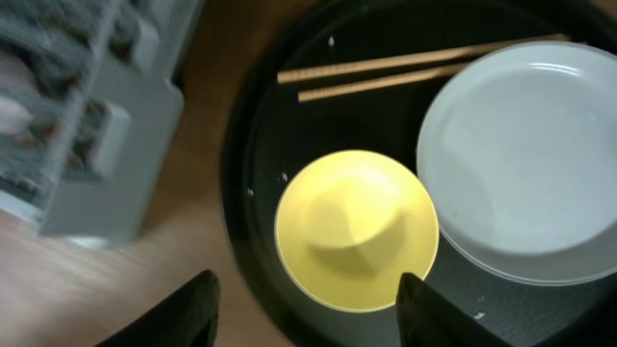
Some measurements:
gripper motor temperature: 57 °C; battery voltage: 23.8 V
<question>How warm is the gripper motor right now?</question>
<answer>57 °C</answer>
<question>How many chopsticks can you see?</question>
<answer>There are two chopsticks.</answer>
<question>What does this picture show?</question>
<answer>A yellow bowl, a white dish and a pair of chopsticks sit on a round black tray on a brown surface, with a grey slotted rack or basket off to the left and dark gripper fingers at the bottom.</answer>
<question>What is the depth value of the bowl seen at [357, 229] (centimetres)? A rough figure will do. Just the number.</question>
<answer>28</answer>
